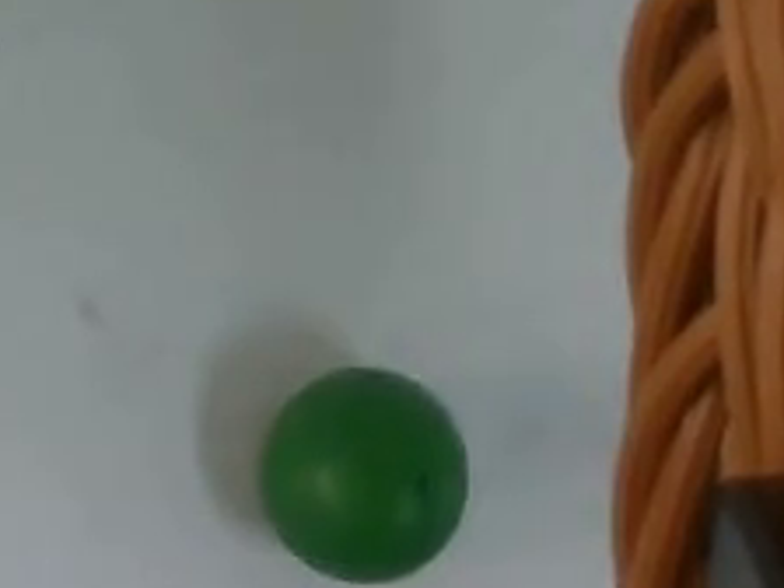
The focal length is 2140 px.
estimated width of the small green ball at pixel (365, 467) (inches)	1.7
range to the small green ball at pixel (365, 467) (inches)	17.4
